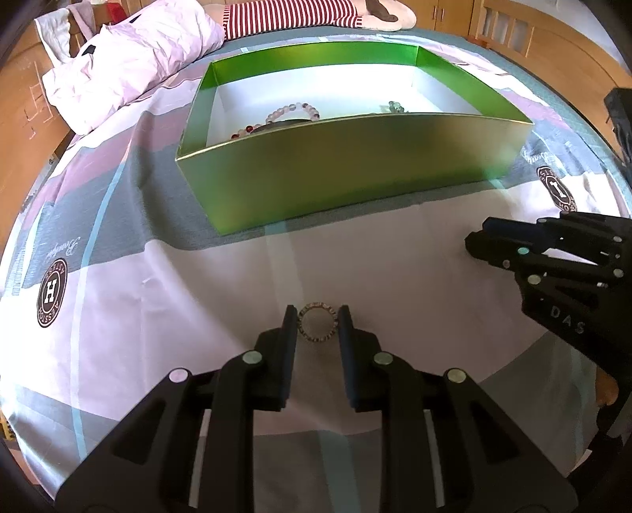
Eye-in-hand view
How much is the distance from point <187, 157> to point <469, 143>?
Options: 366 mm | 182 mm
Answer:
182 mm
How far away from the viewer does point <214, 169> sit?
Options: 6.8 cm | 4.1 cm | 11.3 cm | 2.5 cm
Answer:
11.3 cm
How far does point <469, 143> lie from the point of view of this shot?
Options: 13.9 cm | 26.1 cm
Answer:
13.9 cm
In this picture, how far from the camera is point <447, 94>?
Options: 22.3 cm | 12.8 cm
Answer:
22.3 cm
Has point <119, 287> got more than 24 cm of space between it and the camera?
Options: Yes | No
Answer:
No
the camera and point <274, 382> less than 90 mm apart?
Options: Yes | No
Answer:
Yes
